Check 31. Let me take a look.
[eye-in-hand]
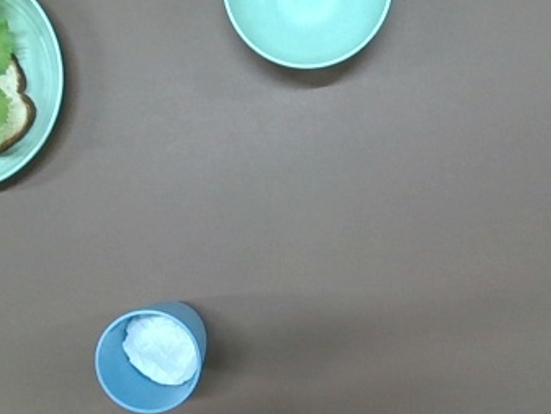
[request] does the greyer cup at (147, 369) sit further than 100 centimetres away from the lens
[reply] no
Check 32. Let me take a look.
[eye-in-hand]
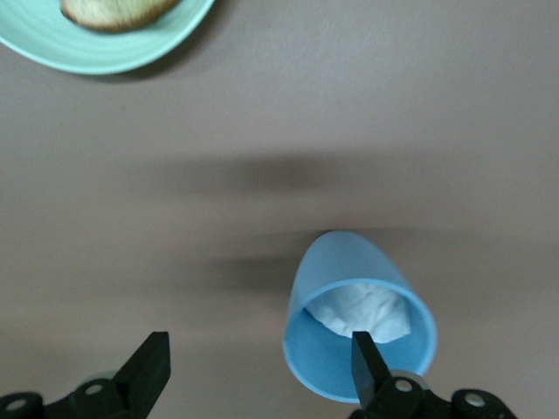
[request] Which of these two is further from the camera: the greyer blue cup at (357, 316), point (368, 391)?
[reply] greyer blue cup at (357, 316)
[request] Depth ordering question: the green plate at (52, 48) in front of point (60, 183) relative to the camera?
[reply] yes
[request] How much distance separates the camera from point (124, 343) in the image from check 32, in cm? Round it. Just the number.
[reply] 31
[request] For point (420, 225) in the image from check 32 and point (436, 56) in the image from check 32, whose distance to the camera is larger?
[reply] point (420, 225) in the image from check 32
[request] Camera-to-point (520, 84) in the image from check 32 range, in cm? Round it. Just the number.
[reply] 23
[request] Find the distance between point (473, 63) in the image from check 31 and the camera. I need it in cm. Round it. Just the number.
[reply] 56
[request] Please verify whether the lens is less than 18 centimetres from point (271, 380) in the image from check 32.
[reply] no
